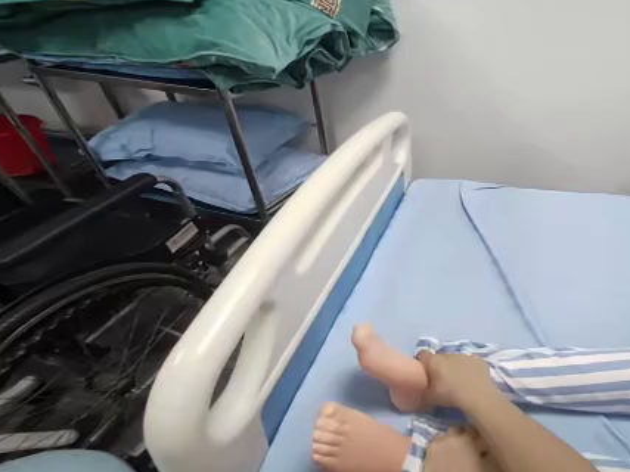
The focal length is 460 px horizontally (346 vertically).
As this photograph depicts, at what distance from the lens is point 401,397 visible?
22.09 inches

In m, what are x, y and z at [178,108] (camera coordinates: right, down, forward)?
(-0.355, -0.469, 1.426)

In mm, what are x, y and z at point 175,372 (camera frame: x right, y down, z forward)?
(-107, 146, 415)

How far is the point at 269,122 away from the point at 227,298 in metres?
1.124

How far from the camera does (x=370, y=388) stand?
631mm

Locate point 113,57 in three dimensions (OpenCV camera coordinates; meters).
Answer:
(-0.416, -0.514, 1.157)

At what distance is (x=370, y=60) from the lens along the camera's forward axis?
1.365 metres

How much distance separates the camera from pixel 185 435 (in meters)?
0.423

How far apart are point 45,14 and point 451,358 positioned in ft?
4.183

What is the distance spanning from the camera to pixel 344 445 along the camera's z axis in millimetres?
437

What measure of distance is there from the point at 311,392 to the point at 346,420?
7.25 inches

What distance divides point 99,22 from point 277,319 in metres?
1.015

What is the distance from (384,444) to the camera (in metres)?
0.453

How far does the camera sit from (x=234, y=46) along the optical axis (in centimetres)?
88.6

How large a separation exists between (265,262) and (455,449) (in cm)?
31.4

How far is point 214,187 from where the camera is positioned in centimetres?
143.2

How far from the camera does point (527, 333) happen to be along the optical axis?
65.6 cm
